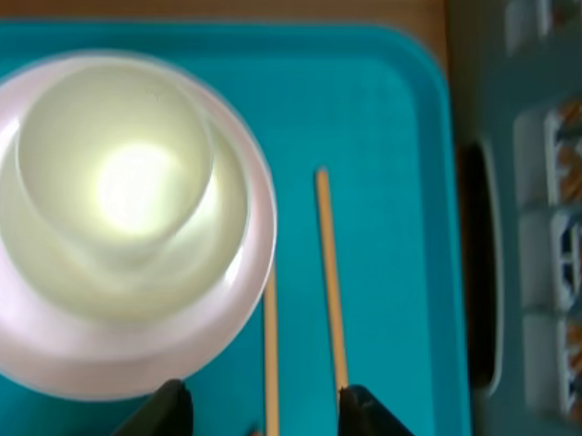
Query: In this image, how far are the gripper's fingertips from the white plate near <77, 358>? (Unit: centimeters) Leave out the unit.
Result: 19.1
